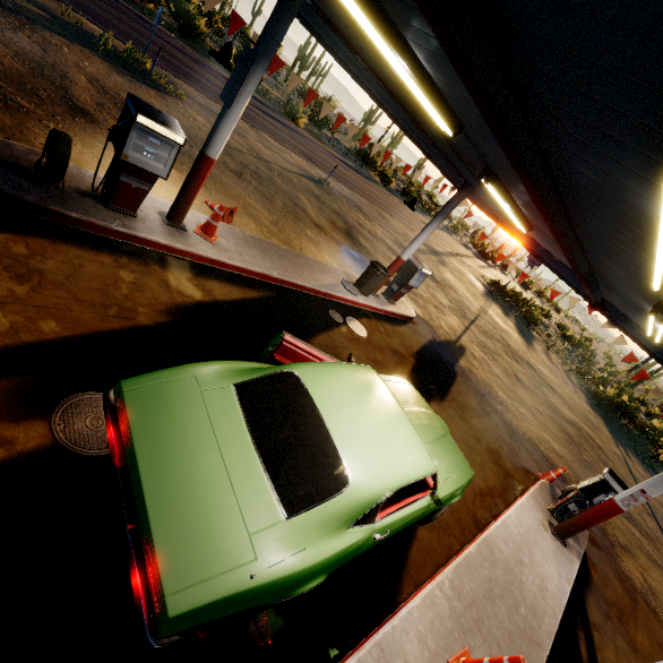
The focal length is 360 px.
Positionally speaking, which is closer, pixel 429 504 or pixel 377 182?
pixel 429 504

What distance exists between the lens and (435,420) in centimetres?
578

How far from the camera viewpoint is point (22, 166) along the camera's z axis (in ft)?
16.1

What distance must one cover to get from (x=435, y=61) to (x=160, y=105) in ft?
32.0

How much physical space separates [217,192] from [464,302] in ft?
52.1

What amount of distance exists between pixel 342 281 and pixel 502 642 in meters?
7.79

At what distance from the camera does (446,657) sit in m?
3.79

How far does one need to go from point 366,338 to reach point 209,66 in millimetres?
20537

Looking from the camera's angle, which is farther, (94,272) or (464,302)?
(464,302)

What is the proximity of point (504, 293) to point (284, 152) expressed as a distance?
26.2 m

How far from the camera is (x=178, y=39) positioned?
2037 cm

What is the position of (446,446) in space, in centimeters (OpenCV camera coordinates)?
(172, 172, 541)

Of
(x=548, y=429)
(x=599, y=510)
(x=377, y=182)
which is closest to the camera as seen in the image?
(x=599, y=510)

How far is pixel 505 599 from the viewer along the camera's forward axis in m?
5.06

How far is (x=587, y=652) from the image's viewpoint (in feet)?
18.9

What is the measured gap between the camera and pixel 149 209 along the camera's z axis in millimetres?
6226

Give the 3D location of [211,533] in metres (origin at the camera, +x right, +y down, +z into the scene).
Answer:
(-0.79, 1.32, 2.35)

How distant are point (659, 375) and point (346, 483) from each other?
216 ft

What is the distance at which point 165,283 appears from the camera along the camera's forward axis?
5447 millimetres

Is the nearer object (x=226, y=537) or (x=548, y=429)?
(x=226, y=537)

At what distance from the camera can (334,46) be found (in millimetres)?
7658

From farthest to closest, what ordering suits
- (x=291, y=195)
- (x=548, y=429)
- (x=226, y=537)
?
(x=548, y=429) > (x=291, y=195) > (x=226, y=537)

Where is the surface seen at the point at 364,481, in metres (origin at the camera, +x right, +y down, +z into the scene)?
(0.28, 1.25, 3.02)
